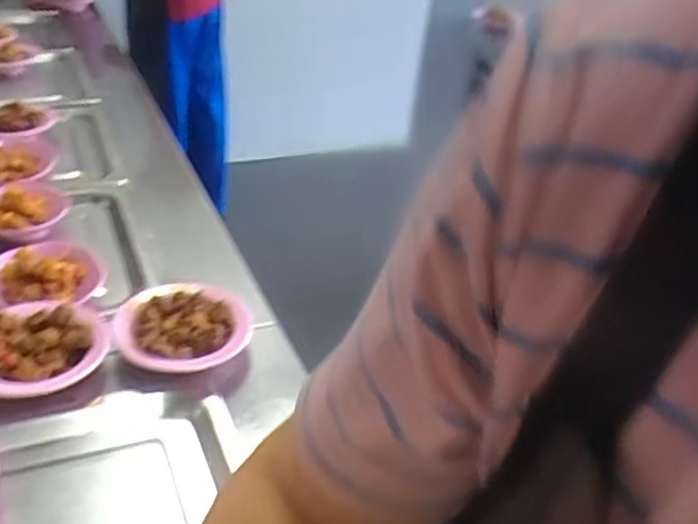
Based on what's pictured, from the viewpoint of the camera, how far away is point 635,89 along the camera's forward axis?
191 mm

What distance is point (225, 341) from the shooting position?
72.1 cm

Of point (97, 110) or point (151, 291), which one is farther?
point (97, 110)

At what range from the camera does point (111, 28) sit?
1404 mm

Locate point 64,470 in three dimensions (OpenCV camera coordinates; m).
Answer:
(-0.252, 0.185, 0.599)

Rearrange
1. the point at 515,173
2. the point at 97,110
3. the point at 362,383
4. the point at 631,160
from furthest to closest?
the point at 97,110 > the point at 362,383 > the point at 515,173 > the point at 631,160

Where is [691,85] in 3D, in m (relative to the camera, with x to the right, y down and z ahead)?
(0.086, -0.044, 0.186)

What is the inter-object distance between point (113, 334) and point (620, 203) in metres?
0.573

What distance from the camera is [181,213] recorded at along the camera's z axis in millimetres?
999

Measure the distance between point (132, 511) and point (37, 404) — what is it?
0.146 metres

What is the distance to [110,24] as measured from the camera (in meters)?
1.409

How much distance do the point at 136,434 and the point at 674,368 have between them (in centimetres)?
55.5

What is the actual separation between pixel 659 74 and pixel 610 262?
4.9cm

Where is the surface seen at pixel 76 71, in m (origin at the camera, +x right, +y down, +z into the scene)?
(-0.483, -0.337, 1.220)

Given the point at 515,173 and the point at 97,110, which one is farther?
the point at 97,110

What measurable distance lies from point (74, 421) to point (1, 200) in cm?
34.5

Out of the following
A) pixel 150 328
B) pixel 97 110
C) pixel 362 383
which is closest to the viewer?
pixel 362 383

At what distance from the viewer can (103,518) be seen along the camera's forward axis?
0.570 metres

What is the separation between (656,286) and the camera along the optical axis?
193 mm

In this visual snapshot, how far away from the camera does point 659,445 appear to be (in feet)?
0.633

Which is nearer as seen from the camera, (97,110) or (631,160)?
(631,160)

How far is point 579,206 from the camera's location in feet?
0.647

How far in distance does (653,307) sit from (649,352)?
13 mm
